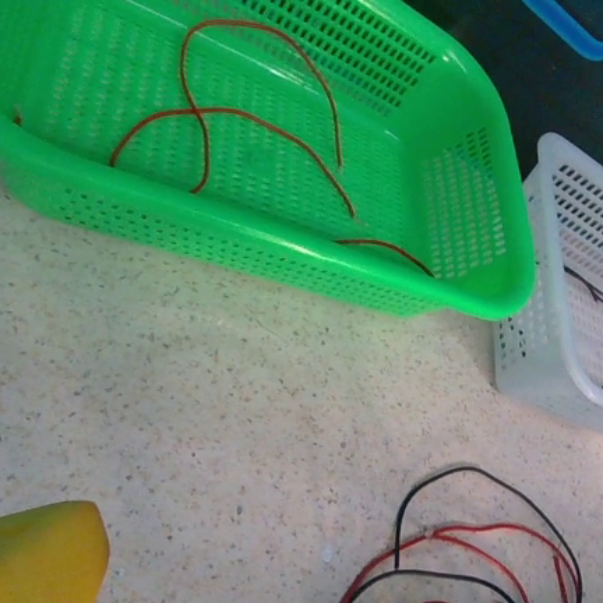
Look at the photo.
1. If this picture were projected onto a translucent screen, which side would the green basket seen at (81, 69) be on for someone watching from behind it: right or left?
right
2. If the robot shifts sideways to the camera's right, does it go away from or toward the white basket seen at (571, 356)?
toward
